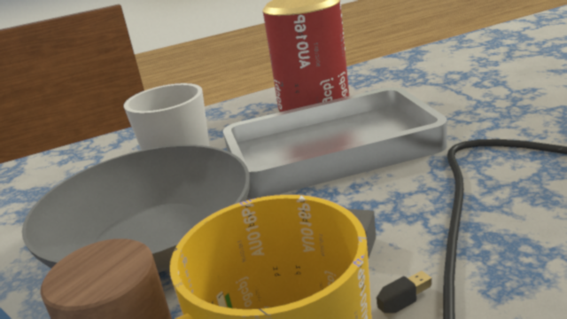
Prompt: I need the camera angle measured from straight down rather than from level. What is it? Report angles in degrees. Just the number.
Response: 64

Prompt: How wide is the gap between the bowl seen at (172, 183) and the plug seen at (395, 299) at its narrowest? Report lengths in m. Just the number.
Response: 0.098

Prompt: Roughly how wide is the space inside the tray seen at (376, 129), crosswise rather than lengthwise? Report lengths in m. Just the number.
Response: 0.090

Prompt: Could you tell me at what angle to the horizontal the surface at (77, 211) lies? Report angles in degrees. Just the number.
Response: 43

